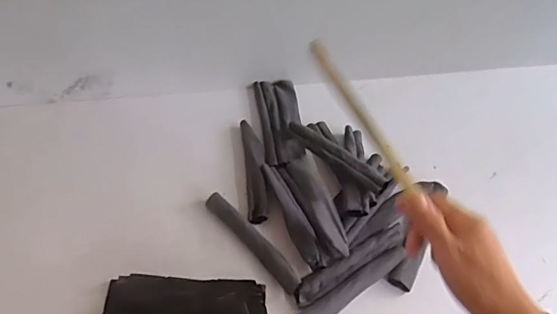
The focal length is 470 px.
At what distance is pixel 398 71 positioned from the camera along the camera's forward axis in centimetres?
153.0

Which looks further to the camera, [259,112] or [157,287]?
[259,112]

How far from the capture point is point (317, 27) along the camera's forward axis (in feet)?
4.893

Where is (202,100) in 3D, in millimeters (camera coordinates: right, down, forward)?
(-158, -119, 984)

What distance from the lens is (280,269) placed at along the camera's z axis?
25.97 inches

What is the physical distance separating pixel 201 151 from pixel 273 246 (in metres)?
0.371

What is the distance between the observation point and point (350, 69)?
5.195 ft

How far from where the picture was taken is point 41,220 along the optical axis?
81.3 cm

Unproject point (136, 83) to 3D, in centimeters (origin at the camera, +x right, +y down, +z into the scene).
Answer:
(-28.2, -14.5, 93.0)

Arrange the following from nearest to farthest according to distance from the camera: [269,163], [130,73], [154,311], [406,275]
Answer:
[154,311] → [406,275] → [269,163] → [130,73]

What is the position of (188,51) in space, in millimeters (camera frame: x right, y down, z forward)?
(-184, -217, 964)

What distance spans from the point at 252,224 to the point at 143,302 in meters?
0.191

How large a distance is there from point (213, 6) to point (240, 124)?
291 mm

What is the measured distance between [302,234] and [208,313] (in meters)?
0.177

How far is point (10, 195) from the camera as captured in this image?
0.792 m

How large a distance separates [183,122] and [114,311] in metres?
0.447

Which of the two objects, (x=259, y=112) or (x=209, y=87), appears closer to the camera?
(x=259, y=112)

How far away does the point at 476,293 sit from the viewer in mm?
365

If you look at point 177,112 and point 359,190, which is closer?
point 359,190

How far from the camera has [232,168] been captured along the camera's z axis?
30.53 inches

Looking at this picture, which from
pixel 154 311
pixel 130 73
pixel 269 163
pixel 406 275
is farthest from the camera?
pixel 130 73

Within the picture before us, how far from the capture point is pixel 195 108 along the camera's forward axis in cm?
98.1

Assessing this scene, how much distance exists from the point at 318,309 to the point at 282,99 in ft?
1.260
